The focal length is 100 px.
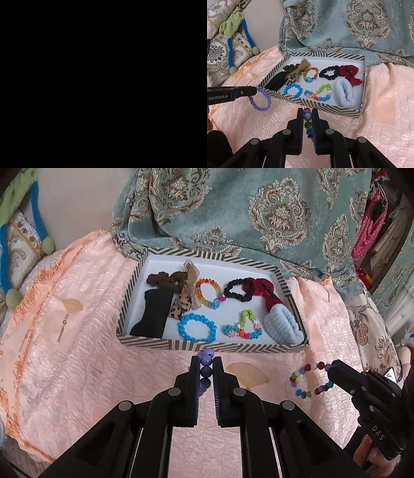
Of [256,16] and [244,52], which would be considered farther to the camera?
[244,52]

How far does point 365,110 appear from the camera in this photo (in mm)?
203

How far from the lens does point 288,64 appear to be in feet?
1.510

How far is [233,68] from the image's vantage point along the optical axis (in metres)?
0.573

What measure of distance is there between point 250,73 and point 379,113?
591 millimetres

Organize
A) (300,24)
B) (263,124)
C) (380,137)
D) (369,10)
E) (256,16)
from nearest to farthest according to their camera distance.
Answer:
(380,137), (263,124), (369,10), (300,24), (256,16)

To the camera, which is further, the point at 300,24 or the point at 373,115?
the point at 300,24

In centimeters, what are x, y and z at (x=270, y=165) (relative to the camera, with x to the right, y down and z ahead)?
(-2.1, 4.4, 4.0)

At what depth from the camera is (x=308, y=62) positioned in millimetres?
399

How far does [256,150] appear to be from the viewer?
0.165 ft

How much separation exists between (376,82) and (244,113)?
435 millimetres

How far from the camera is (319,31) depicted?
0.453 meters

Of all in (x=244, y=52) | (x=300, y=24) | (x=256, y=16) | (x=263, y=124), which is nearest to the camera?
(x=263, y=124)

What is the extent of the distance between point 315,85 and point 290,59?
0.219 m

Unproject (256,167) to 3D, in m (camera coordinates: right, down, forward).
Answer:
(-0.032, 0.051, 0.041)

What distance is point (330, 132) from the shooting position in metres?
0.073

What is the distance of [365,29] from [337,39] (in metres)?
0.132

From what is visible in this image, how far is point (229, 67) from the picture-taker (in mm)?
598

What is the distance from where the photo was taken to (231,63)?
599mm

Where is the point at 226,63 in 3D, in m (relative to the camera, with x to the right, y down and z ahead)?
(-0.618, -0.153, 0.580)

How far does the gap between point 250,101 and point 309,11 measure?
49.7 centimetres

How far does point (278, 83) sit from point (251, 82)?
0.650 feet

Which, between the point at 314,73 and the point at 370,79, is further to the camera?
the point at 314,73
